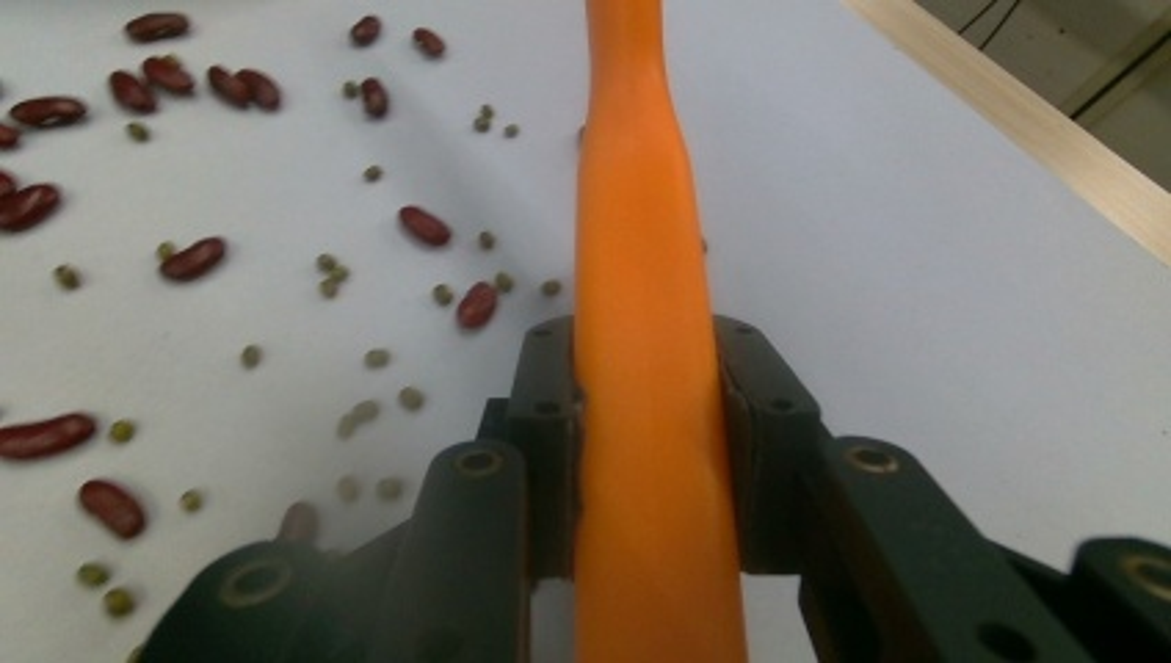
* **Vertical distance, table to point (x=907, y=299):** 0.0 centimeters
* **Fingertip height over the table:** 4.4 centimeters
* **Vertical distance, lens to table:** 14.0 centimeters
